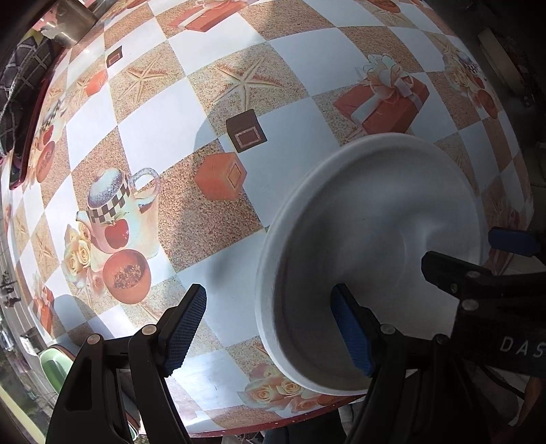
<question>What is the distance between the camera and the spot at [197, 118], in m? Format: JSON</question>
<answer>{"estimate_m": 0.140}</answer>
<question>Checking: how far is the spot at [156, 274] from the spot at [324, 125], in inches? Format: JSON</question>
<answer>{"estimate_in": 7.0}</answer>
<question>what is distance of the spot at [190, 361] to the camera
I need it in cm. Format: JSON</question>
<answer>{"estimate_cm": 16.5}</answer>
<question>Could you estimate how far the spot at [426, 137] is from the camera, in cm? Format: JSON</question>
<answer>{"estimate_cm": 14.1}</answer>
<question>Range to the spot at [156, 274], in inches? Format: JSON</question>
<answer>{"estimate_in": 6.1}</answer>
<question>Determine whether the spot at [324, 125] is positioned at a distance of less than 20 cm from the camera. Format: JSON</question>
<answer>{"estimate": true}</answer>
